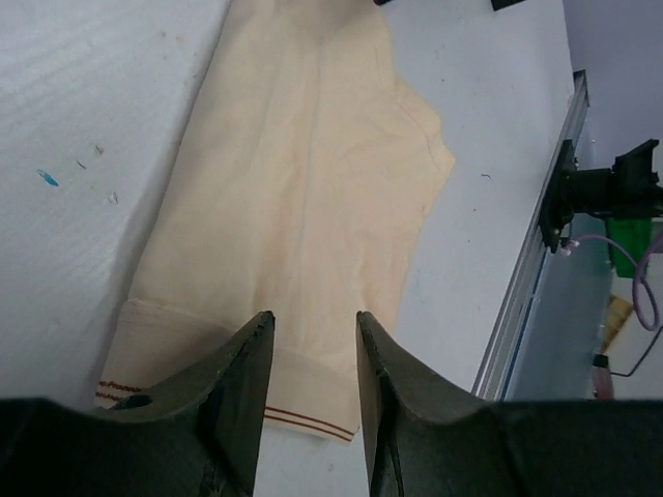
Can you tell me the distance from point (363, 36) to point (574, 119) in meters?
0.619

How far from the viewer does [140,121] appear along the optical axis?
0.146 meters

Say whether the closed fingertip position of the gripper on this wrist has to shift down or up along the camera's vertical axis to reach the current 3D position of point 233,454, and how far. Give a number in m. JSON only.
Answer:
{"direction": "down", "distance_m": 0.017}

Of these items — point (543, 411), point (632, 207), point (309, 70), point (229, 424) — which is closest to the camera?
point (543, 411)

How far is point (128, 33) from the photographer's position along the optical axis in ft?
0.465

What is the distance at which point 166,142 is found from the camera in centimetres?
15.3

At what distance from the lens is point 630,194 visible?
50.6 cm

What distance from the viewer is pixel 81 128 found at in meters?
0.131

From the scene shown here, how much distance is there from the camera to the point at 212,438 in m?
0.069

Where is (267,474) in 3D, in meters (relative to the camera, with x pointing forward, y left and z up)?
(0.195, 0.034, -0.108)

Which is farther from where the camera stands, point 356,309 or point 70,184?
point 356,309

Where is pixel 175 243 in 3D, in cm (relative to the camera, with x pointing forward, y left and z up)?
(15.3, 6.2, 0.3)

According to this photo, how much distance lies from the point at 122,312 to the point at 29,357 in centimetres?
2.8

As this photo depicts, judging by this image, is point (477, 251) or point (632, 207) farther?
point (632, 207)

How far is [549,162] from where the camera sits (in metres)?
0.592

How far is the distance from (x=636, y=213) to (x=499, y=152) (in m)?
0.234

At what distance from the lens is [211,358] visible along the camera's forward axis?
0.098 meters

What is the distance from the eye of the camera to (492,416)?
33 mm

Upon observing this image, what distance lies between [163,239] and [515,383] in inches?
17.83

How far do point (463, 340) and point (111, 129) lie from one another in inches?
12.78

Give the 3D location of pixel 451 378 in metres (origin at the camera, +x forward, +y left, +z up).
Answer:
(0.350, -0.098, -0.110)

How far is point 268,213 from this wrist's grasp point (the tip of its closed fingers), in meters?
0.061

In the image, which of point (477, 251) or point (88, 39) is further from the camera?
point (477, 251)

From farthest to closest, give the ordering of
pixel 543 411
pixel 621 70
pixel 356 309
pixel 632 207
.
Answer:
pixel 621 70 > pixel 632 207 > pixel 356 309 > pixel 543 411

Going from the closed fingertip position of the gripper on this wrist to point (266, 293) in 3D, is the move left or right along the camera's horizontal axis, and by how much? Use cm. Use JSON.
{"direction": "left", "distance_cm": 2.4}

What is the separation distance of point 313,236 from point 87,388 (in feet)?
0.382

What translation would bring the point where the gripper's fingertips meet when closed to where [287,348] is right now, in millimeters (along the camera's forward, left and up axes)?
(47, 16, -22)
